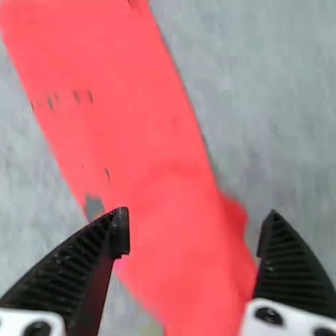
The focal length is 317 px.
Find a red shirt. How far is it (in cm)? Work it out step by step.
Location: (114, 126)
Edges: (70, 188), (199, 128)
Apparent span = sqrt((199 - 70)^2 + (188 - 128)^2) = 142 px
True span ≈ 13.0 cm
Depth = focal length * true span / apparent span = 317 * 13.0 / 142 = 29.0 cm
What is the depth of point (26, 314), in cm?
7.3
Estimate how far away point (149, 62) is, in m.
0.299
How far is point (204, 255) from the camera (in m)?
0.279
